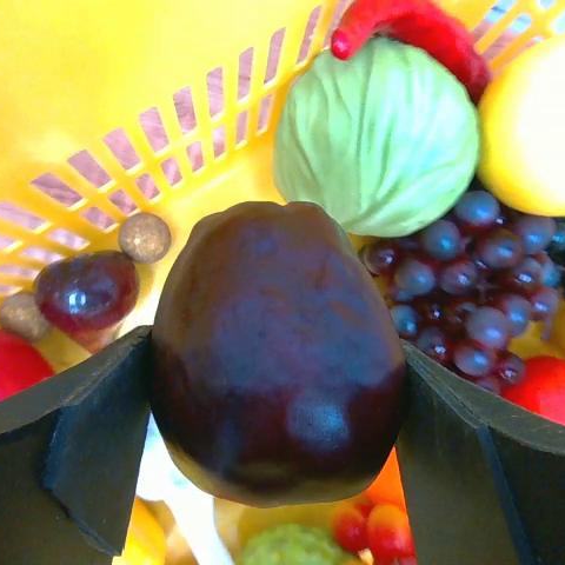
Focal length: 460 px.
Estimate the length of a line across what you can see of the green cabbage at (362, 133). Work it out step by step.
Physical span ≈ 9.3 cm
Edge pixels: (283, 106), (474, 171)
Apparent span = √((474 - 283)² + (171 - 106)²) = 202 px
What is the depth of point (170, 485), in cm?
23.6
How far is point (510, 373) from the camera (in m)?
0.244
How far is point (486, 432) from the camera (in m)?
0.077
